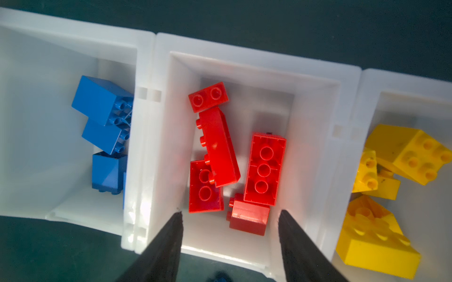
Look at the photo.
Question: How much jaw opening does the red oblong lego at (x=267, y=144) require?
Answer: 3 cm.

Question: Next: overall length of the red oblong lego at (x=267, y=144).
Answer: 7 cm.

